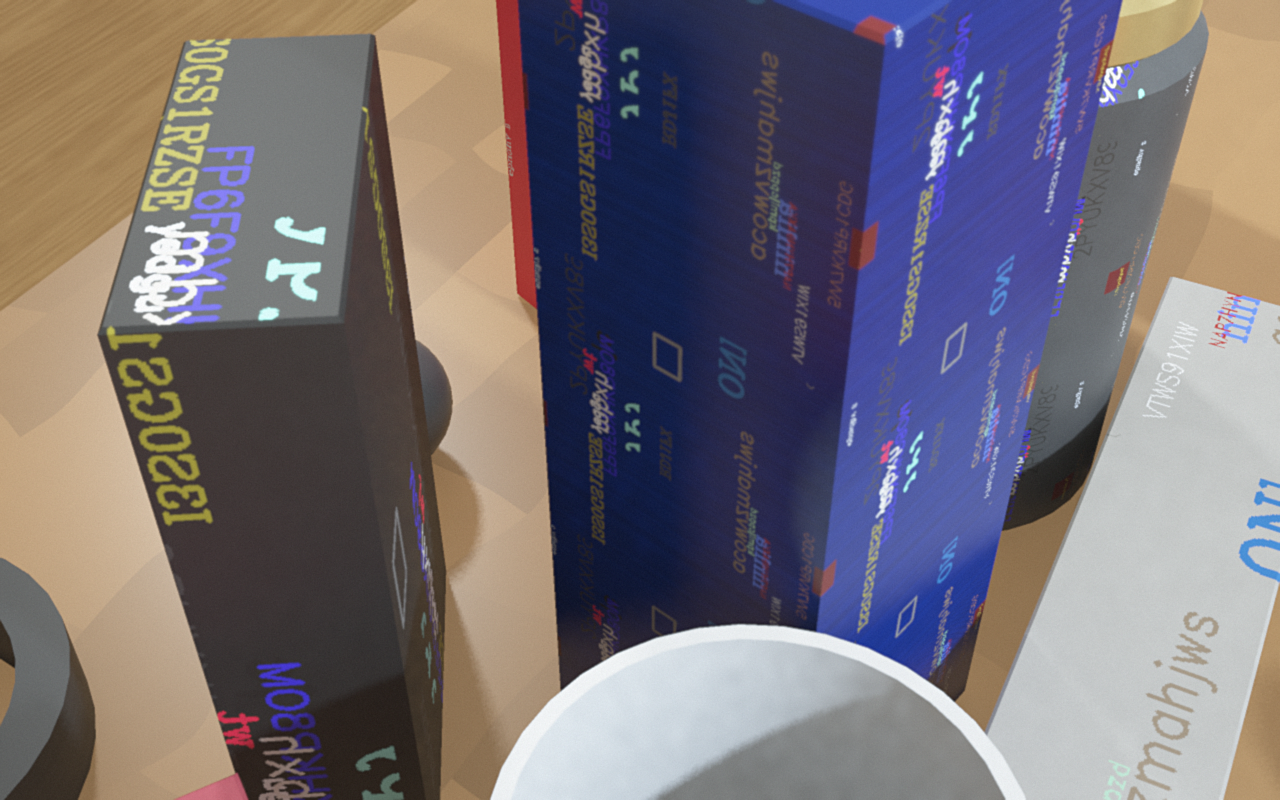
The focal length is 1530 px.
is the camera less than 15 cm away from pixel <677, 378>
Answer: No
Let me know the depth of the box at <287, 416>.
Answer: Approximately 23.7 cm
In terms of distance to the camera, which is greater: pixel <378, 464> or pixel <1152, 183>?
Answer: Pixel <1152, 183>
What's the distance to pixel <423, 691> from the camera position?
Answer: Approximately 31.5 cm
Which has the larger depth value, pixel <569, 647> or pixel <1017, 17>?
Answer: Pixel <569, 647>
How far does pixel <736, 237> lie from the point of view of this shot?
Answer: Approximately 22.6 cm
